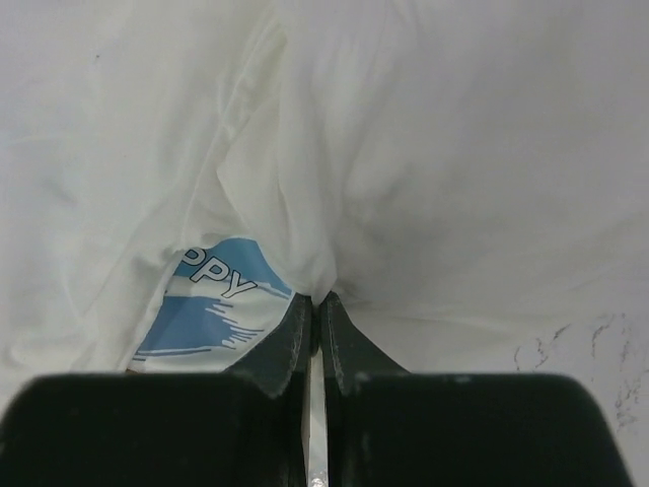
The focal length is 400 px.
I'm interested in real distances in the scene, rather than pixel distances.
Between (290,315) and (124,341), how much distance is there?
85 millimetres

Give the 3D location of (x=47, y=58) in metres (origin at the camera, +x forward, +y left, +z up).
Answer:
(0.136, 0.096, 0.065)

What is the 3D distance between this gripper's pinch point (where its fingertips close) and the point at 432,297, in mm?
48

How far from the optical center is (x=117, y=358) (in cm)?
16.2

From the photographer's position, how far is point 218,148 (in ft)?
0.47

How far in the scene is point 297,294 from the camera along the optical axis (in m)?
0.14

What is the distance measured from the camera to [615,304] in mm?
162

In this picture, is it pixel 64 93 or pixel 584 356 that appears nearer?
pixel 64 93

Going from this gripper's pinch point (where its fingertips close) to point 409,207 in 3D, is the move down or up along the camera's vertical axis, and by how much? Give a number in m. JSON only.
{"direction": "up", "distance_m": 0.034}

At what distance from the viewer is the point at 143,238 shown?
15.3 centimetres

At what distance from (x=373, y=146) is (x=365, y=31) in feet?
0.12

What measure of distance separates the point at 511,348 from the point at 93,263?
0.579 feet

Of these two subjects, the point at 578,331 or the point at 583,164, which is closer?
the point at 583,164

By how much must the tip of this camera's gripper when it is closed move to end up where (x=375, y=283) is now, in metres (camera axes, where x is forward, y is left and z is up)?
(0.009, -0.023, 0.005)

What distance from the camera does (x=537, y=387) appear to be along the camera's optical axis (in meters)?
0.03

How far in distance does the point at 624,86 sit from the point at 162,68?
16.1 centimetres

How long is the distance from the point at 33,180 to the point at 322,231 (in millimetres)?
112

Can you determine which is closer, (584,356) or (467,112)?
(467,112)

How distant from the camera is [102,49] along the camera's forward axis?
13.5 centimetres

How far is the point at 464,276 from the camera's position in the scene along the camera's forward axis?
0.517 ft

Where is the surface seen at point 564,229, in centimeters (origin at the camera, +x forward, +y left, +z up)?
(15.1, -9.3, 0.6)

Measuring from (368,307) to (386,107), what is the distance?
7.8 cm

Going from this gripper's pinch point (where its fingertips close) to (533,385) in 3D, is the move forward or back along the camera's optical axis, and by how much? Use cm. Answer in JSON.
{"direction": "back", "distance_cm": 11.6}

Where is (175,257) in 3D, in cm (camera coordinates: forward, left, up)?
(15.3, 5.7, -0.5)

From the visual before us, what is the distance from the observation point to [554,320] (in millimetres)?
164
